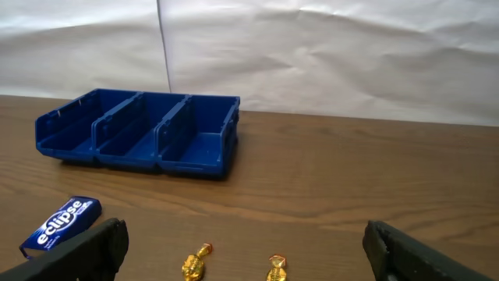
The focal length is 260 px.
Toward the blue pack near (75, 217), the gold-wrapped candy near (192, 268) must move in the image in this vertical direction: up.
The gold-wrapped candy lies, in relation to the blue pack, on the right side of it in the image.
